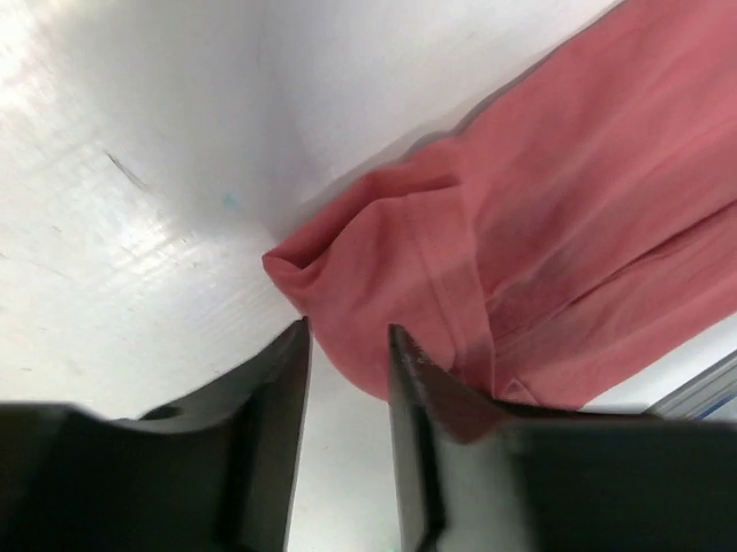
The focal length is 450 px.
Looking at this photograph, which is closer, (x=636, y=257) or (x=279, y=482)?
(x=279, y=482)

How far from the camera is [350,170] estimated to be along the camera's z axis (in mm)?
171

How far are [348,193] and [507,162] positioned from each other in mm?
67

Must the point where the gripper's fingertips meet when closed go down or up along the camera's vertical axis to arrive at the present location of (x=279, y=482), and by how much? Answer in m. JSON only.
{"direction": "down", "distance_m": 0.024}

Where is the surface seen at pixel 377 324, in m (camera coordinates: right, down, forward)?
(0.004, 0.020, 0.193)

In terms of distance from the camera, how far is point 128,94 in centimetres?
13.3

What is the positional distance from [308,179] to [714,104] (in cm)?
18.6

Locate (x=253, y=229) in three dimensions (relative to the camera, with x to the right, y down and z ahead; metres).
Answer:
(-0.043, -0.019, 0.170)

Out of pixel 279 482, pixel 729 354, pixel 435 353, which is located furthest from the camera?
pixel 729 354

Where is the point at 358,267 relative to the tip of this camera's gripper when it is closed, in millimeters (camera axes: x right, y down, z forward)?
(3, -22, 27)

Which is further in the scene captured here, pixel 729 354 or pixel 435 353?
pixel 729 354

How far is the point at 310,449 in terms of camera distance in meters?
0.255

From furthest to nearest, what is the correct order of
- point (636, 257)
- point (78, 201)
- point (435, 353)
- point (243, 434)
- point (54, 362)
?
point (636, 257) > point (435, 353) > point (54, 362) > point (78, 201) > point (243, 434)

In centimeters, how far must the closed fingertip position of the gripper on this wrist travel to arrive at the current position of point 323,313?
3.3

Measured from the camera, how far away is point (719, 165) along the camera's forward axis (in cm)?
22.5

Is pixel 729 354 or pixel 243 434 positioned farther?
pixel 729 354

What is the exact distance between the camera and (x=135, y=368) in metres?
0.185

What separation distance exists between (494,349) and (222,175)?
0.165 meters

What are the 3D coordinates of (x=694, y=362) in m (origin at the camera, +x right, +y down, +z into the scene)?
(0.272, 0.069, 0.369)

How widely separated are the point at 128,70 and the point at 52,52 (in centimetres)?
1.8

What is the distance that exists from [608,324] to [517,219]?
4.45 inches

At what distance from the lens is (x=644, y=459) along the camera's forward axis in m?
0.032

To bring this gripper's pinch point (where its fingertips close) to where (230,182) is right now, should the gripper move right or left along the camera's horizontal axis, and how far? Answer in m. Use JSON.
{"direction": "left", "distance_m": 0.042}

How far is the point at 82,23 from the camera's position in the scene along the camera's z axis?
0.120 metres

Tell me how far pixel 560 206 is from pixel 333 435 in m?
0.170

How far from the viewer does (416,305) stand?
0.641ft

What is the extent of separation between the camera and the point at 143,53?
0.129 m
